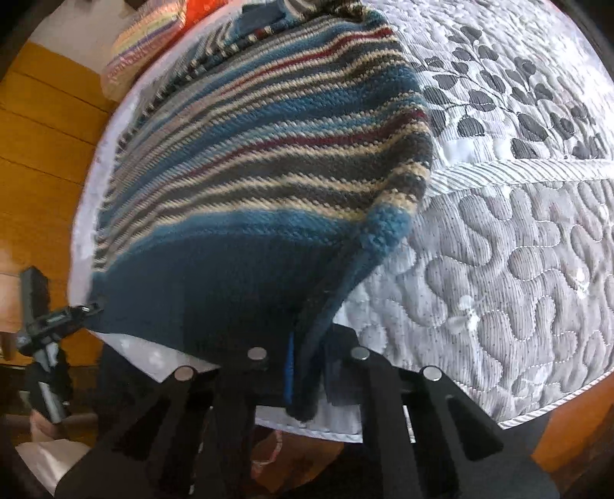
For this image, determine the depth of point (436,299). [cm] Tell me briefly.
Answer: From the lens, point (436,299) is about 10 cm away.
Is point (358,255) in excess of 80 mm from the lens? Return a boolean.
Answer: True
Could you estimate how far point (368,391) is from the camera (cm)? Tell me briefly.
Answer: Point (368,391) appears at a camera distance of 6 cm.
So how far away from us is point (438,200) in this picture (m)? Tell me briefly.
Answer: The camera sees point (438,200) at a depth of 0.11 m.
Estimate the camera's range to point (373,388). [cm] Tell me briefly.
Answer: The depth of point (373,388) is 6 cm.
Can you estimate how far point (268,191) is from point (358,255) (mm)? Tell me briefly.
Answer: Straight-line distance, point (358,255) to point (268,191): 80 mm.
